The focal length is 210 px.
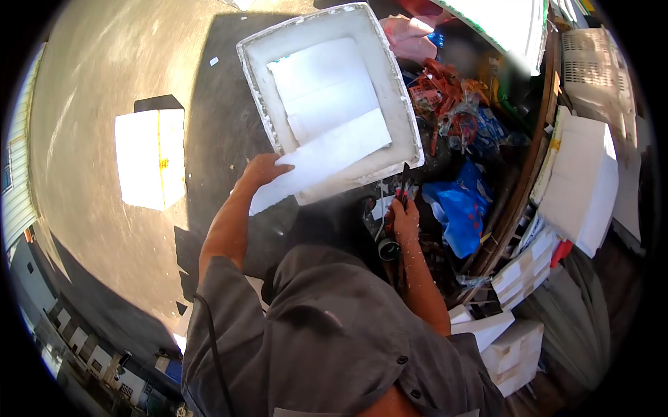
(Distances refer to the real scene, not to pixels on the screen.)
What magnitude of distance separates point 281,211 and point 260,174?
34.39 inches

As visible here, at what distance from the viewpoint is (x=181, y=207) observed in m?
1.304

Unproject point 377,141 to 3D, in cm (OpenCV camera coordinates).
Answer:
(15.3, -18.7, 64.7)

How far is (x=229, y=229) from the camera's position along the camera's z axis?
0.377m

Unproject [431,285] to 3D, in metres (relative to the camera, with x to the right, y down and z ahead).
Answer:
(0.237, 0.197, 0.426)

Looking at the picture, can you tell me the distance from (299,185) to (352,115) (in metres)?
0.367

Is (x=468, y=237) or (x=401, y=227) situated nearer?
(x=401, y=227)

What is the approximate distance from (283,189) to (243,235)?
23.3 centimetres

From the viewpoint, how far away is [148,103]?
38.65 inches

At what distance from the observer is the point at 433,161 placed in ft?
3.059

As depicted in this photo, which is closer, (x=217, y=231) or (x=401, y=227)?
(x=217, y=231)

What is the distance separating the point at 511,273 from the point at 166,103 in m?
2.121

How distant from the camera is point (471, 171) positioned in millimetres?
792

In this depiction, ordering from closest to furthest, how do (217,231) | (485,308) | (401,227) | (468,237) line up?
(217,231)
(401,227)
(468,237)
(485,308)

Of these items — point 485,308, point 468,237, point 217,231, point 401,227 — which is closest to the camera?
point 217,231

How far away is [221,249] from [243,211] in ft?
0.345

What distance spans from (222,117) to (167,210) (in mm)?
867

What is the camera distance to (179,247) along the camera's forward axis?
1414mm

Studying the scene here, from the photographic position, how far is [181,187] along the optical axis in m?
1.150

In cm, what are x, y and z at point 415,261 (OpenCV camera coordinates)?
(20.3, 14.2, 45.9)

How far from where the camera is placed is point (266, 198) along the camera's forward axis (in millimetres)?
606

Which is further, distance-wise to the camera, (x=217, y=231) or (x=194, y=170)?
(x=194, y=170)

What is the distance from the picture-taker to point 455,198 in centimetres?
73.0
